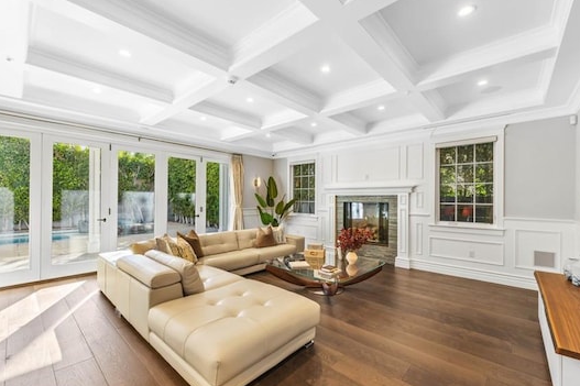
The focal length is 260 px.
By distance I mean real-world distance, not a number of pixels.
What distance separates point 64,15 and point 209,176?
4.26m

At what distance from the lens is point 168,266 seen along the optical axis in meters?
2.32

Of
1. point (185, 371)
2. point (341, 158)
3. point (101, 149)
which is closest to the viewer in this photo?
point (185, 371)

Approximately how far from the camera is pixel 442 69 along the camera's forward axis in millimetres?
2812

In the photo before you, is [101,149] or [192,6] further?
[101,149]

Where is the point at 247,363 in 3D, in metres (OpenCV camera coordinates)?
(-0.26, 1.05, 1.58)

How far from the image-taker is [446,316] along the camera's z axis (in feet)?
9.01

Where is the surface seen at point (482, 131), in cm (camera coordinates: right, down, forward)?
(307, -97, 413)

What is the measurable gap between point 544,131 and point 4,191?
765 centimetres

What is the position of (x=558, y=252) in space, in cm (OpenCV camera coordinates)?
(374, 84, 353)

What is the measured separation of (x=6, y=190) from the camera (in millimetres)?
3768

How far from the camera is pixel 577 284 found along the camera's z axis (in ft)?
7.35

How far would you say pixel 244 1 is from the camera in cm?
204

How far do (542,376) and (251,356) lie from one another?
81.1 inches

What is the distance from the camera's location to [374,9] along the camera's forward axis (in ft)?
6.04

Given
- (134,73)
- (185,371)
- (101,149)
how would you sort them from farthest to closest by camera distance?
(101,149)
(134,73)
(185,371)

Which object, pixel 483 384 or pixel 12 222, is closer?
pixel 483 384

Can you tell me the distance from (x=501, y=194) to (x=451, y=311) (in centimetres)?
225

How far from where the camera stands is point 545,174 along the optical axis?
364 cm

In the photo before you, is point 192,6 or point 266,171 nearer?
point 192,6

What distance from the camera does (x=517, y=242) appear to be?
381cm

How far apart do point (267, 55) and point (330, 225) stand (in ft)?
13.8

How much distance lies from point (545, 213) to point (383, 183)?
238 cm
